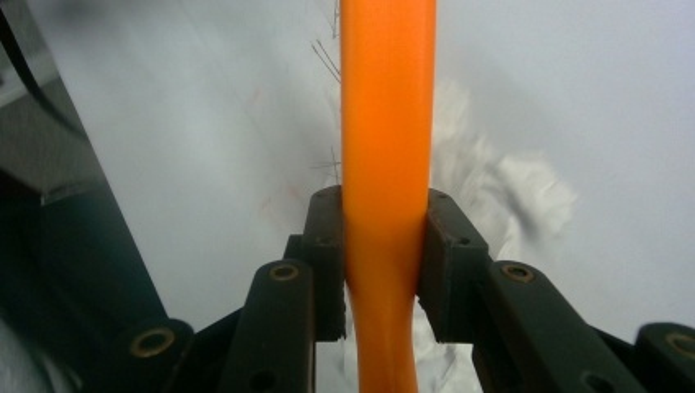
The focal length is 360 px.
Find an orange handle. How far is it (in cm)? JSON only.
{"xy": [387, 27], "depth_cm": 7.8}
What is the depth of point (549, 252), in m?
0.217
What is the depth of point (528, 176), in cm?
23.0
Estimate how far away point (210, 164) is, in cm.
24.5
